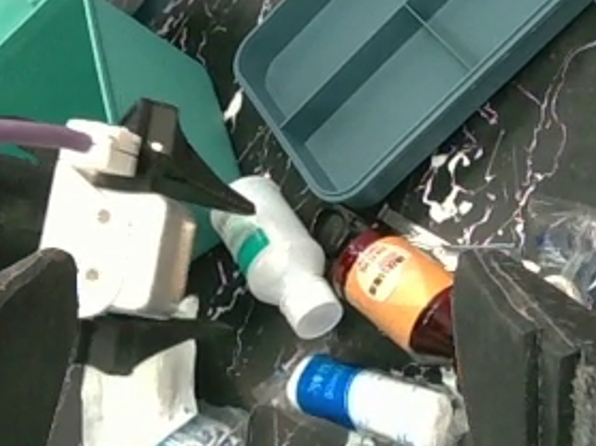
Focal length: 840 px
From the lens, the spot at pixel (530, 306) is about 11 cm away.
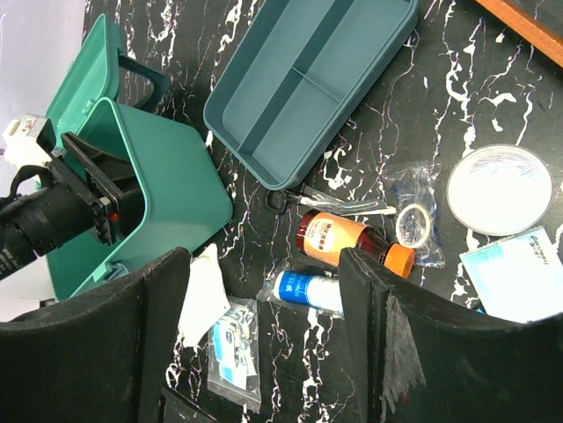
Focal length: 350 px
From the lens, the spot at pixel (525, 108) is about 26 cm away.
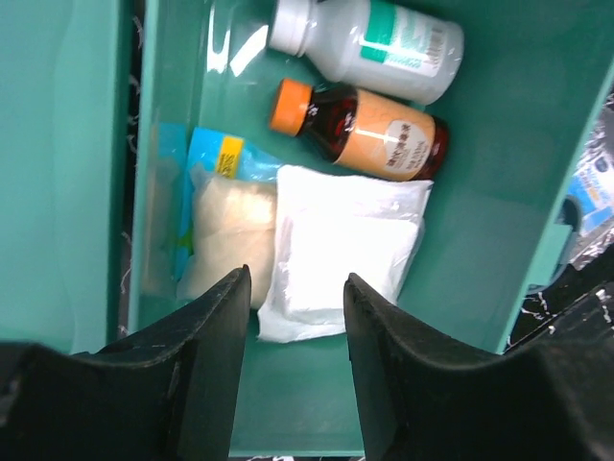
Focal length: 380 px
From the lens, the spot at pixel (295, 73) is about 22 cm away.
